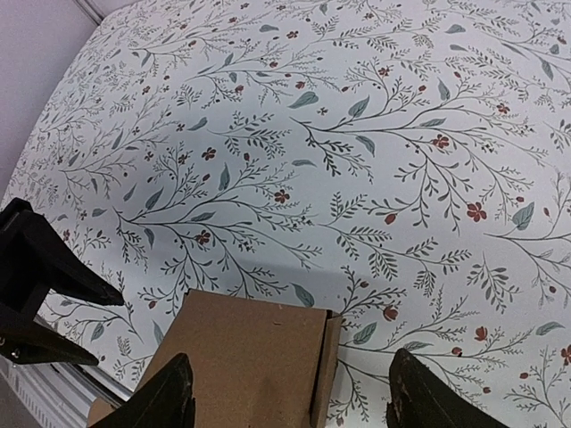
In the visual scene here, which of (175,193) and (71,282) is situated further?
(175,193)

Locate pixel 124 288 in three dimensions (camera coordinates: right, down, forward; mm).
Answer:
(-184, 86, 304)

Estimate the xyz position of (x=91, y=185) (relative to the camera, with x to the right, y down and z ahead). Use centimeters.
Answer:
(-28.2, -3.8, 37.7)

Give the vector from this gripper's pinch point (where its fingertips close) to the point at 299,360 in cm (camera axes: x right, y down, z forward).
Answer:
(0.6, 3.2, 6.7)

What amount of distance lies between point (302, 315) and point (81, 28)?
0.93 meters

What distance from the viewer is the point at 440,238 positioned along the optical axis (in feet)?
0.77

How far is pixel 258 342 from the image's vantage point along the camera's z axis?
172 mm

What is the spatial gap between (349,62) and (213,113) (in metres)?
0.17

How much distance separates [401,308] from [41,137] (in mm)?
716

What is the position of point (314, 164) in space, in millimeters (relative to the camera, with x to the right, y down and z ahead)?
(27, -46, 289)

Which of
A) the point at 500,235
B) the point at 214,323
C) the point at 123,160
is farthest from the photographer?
the point at 123,160

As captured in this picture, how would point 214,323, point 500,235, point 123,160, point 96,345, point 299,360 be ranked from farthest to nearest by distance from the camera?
point 123,160 → point 96,345 → point 500,235 → point 214,323 → point 299,360

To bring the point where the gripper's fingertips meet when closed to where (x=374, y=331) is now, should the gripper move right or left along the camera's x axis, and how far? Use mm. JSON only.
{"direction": "right", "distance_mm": 69}

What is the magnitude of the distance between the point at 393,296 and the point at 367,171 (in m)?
0.12

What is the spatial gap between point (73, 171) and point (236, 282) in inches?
13.82

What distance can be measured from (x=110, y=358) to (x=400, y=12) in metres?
0.57

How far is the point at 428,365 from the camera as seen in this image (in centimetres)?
20.4

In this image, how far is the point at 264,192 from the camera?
0.965ft

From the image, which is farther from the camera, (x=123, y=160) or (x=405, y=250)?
(x=123, y=160)

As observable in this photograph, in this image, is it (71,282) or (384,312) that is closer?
(71,282)

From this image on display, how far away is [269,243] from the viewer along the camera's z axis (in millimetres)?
275

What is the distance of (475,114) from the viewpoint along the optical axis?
0.852 ft

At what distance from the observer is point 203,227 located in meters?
0.30

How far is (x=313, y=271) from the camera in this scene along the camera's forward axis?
0.26 m

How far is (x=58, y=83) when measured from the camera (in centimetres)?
59.5

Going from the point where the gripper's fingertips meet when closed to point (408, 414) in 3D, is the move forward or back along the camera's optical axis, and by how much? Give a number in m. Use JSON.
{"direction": "back", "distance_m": 0.017}

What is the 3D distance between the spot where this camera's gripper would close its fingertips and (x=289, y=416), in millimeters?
73
